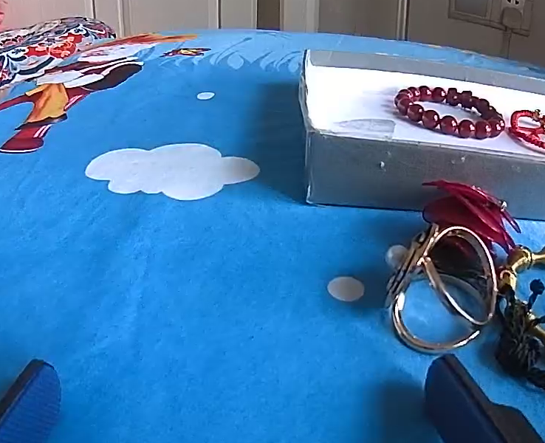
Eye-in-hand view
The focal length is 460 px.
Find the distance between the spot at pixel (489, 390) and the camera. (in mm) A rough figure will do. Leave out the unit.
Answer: 115
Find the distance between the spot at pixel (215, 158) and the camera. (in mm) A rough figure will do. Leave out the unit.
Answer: 235
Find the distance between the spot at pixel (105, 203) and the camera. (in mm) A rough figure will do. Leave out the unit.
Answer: 195
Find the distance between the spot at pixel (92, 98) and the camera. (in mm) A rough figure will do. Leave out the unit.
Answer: 325
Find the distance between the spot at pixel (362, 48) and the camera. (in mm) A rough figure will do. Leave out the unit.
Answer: 483
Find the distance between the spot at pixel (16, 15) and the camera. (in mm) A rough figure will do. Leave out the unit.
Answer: 986
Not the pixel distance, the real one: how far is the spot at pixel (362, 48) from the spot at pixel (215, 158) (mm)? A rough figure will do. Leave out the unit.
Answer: 325
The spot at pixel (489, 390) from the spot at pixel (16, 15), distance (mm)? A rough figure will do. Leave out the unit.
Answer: 1289
